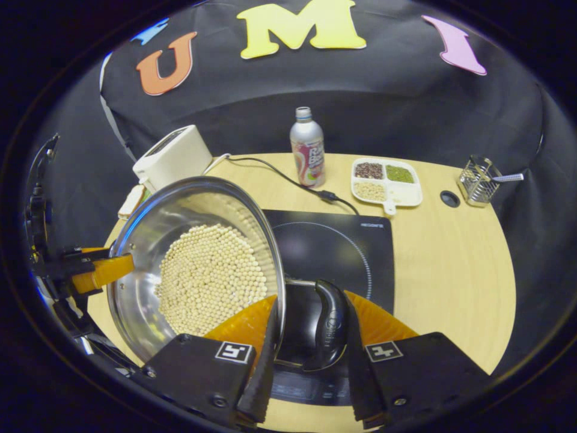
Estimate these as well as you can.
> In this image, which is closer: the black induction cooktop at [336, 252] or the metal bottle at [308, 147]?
The black induction cooktop
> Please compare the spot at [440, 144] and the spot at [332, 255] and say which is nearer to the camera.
The spot at [332, 255]
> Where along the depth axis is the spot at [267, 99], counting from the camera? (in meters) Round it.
0.51 m
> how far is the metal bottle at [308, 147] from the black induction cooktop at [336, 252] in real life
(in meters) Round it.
0.22 m
